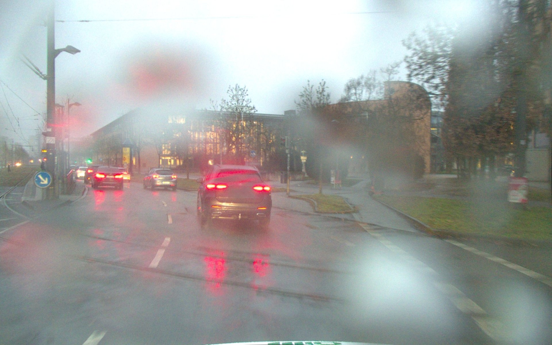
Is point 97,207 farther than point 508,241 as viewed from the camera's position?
Yes

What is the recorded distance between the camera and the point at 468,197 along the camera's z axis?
66.5 ft

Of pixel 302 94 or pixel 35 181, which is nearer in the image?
pixel 35 181

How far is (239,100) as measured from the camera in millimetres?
37504

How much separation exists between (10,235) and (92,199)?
3.17 meters

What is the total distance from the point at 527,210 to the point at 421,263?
10.4m

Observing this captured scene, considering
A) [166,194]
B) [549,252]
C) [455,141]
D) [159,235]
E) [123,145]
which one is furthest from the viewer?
[123,145]

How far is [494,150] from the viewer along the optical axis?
893 inches

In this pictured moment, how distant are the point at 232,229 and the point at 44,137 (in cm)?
1105

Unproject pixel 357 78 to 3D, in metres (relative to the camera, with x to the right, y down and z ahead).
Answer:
(6.34, -7.14, 38.09)

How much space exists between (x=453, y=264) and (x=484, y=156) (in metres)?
17.4

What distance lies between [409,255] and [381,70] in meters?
32.7

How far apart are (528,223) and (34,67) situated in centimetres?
1777

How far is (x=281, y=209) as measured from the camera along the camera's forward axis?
11616 mm

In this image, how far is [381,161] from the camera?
39048 millimetres

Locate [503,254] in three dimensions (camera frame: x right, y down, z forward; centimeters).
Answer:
(401, 146, 835)

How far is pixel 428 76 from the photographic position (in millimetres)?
14163

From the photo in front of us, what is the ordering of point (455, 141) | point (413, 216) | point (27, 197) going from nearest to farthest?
point (413, 216) → point (27, 197) → point (455, 141)

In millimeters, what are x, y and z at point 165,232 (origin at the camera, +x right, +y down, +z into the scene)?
(-2650, 1378, 10725)

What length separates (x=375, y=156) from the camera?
129 ft

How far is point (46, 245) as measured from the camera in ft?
59.7

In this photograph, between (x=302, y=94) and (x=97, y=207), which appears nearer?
(x=97, y=207)

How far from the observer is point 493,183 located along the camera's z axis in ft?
78.0
